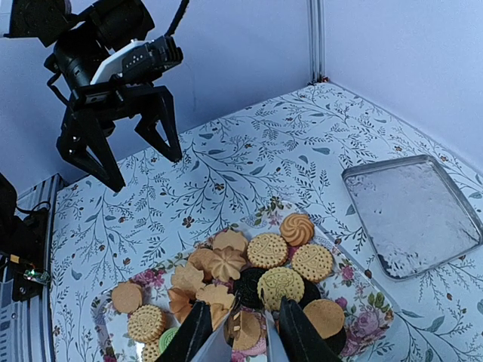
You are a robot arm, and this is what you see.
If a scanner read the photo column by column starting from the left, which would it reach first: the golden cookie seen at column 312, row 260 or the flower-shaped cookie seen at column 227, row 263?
the flower-shaped cookie
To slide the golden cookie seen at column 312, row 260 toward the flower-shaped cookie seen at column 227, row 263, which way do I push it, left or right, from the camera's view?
left
